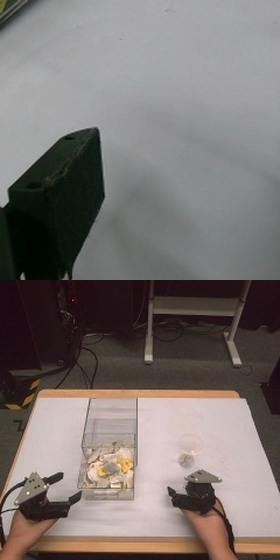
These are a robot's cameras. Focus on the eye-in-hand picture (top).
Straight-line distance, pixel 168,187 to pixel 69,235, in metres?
0.049
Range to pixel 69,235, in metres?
0.072
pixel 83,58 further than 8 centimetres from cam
Yes
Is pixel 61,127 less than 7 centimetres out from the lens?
No
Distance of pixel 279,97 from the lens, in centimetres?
12.7
